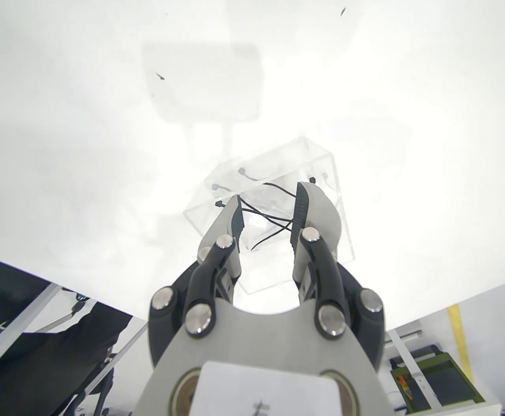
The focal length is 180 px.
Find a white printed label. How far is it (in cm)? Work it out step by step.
Location: (227, 389)
Opposite edges: (196, 388), (338, 388)
Size in the image = 338 − 196 = 142 px
True size ≈ 3.4 cm
Depth = focal length × true size ÷ size in the image = 180 × 3.4 ÷ 142 = 4.3 cm
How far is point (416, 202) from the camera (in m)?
0.17
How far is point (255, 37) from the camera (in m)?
0.10
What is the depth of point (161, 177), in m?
0.14
